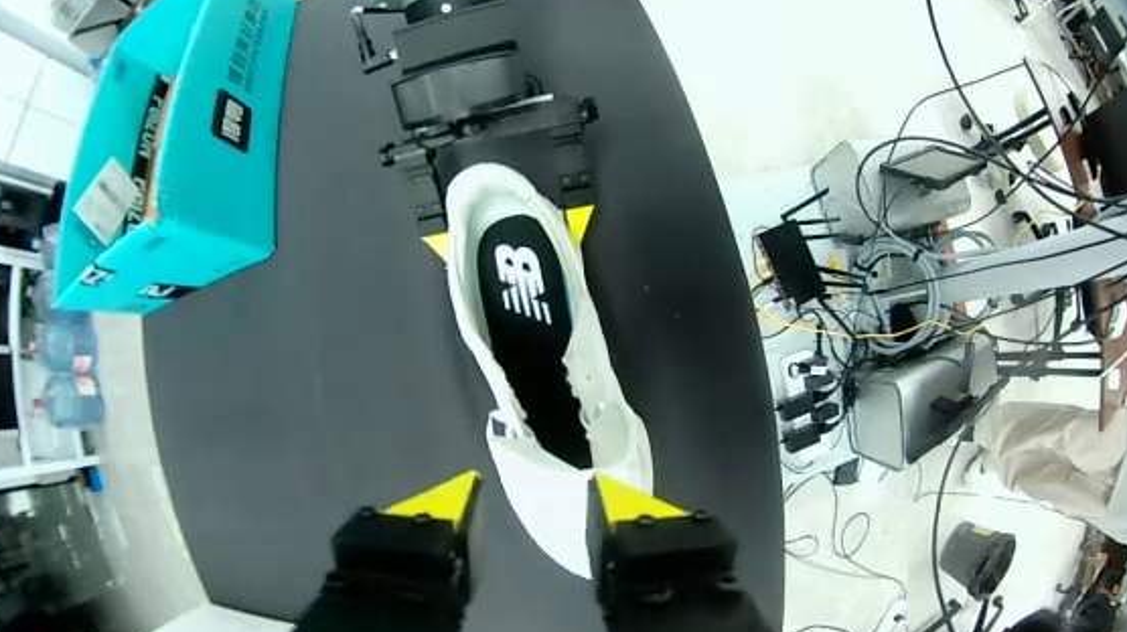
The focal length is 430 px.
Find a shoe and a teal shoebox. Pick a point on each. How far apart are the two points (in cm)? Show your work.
Shoe: at (517, 312), depth: about 28.8 cm
Teal shoebox: at (234, 19), depth: about 28.0 cm
Difference in the image plane: about 44.2 cm
Depth difference = 28.8 - 28.0 = 0.8 cm
Distance = sqrt(difference in the image plane^2 + depth difference^2) = sqrt(44.2^2 + 0.8^2) = 44.2 cm
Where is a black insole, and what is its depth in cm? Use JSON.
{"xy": [517, 268], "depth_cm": 28.9}
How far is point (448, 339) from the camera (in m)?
0.337
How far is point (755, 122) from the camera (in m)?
1.037
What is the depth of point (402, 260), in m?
0.347
